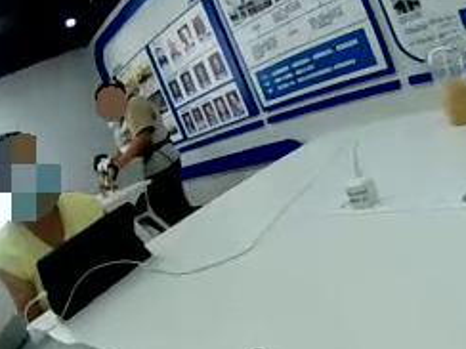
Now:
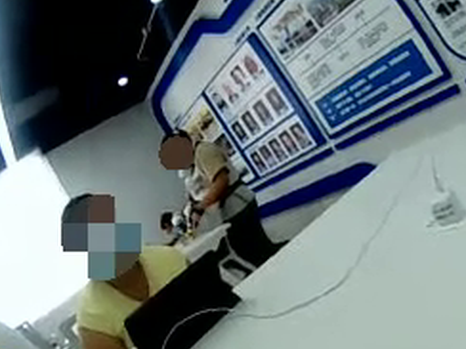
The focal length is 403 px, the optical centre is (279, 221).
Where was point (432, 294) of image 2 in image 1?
[333, 270]
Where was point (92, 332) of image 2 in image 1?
[5, 274]
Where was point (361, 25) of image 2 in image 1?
[317, 6]
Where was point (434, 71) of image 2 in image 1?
[379, 63]
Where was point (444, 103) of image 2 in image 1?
[381, 96]
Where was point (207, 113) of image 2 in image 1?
[147, 67]
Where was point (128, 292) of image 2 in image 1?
[43, 236]
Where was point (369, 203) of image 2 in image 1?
[288, 178]
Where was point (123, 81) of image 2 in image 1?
[70, 22]
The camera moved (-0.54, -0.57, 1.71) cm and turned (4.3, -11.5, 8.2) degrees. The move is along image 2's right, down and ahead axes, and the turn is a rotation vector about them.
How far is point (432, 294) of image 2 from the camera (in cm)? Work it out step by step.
Match in image 1: (333, 270)
Lens distortion: too large to triangulate
Estimated depth ~ 39.7 cm
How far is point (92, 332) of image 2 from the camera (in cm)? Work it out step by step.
Match in image 1: (5, 274)
Lens distortion: too large to triangulate
Estimated depth ~ 94.9 cm
